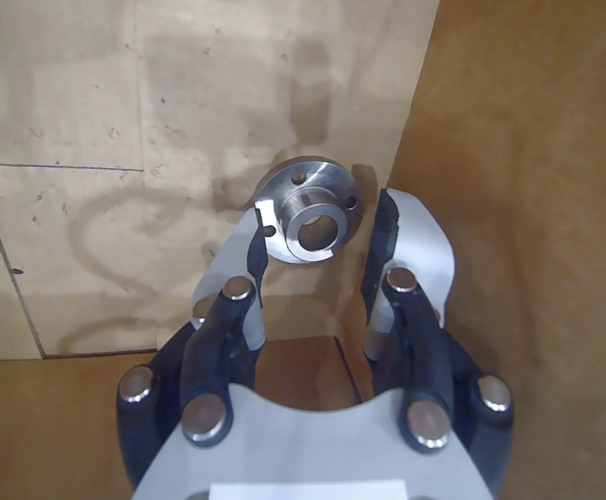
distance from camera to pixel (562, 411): 7.3 cm
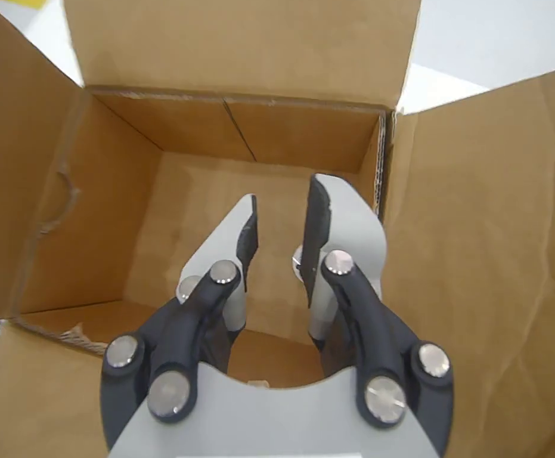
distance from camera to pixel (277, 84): 22.8 cm
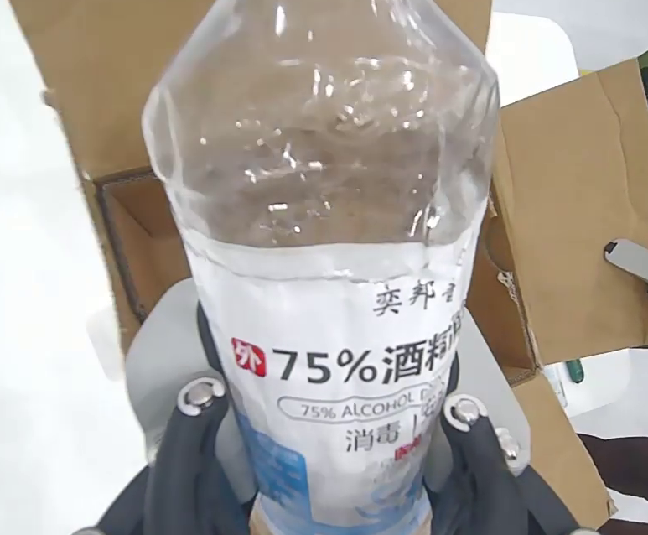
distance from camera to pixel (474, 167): 7.4 cm
